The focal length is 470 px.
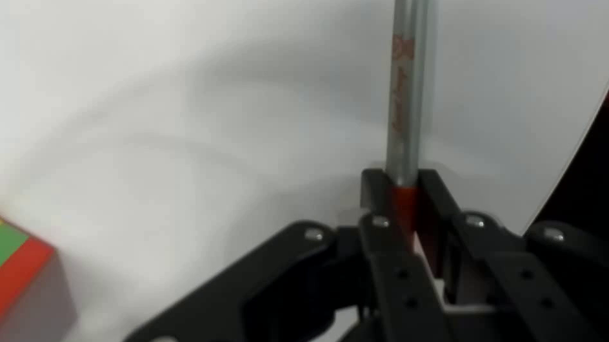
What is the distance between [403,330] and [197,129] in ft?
0.370

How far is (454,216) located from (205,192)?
92 millimetres

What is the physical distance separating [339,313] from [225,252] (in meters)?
0.055

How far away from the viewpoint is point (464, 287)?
0.395 ft

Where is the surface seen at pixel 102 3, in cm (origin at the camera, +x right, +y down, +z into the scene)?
(-6.5, -5.4, 15.3)

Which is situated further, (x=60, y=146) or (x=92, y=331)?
(x=92, y=331)

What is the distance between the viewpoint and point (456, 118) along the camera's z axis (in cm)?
17.9

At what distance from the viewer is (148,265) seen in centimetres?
18.8

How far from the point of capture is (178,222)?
0.182 metres

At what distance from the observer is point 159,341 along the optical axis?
0.286 ft

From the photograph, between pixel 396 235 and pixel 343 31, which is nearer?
pixel 396 235

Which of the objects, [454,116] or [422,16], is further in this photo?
[454,116]

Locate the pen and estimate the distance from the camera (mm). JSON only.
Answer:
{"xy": [407, 70], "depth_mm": 156}

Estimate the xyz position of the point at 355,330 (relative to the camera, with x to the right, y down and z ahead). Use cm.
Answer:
(1.0, 3.1, 9.4)

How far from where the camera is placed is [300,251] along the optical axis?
0.374ft

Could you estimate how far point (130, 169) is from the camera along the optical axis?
0.173 meters

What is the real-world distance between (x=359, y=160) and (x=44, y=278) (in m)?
0.128

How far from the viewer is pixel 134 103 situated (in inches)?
6.49
